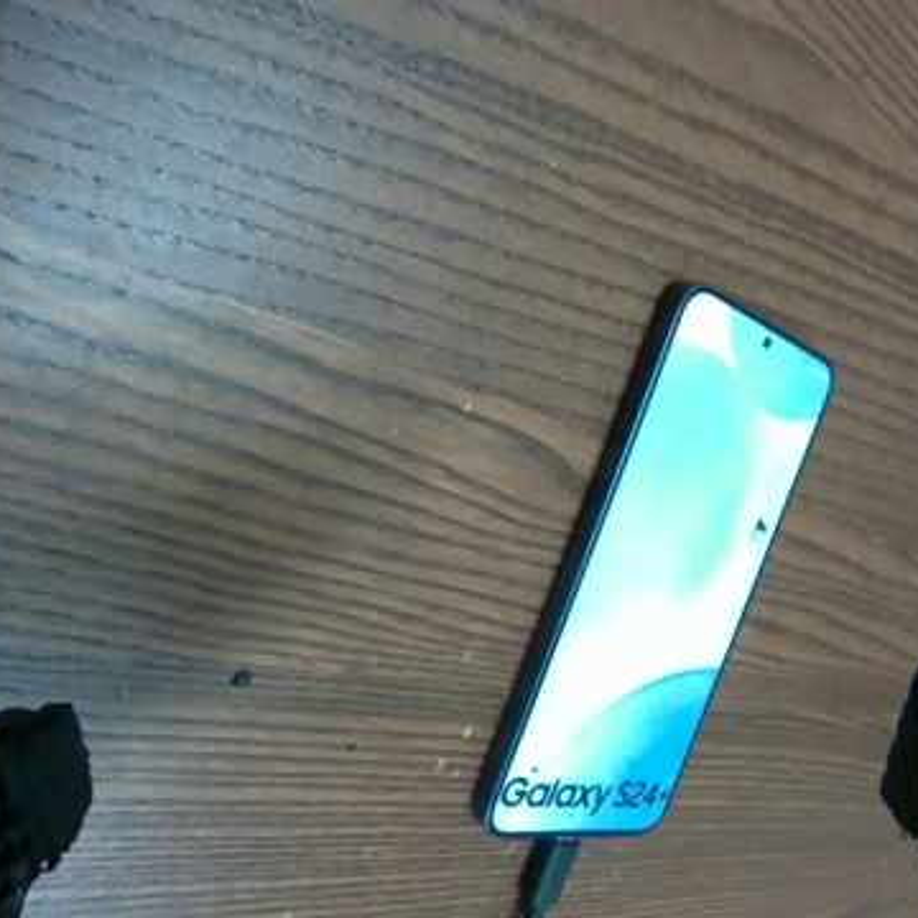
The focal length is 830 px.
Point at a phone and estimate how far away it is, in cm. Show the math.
Location: (722, 406)
Opposite edges: (557, 834), (756, 318)
Size in the image = sqrt((756 - 557)^2 + (834 - 318)^2) = 553 px
Physical size: about 15.6 cm
Depth = focal length * physical size / size in the image = 830 * 15.6 / 553 = 23.4 cm
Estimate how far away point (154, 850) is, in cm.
17.6
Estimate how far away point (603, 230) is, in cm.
20.1
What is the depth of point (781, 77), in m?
0.221
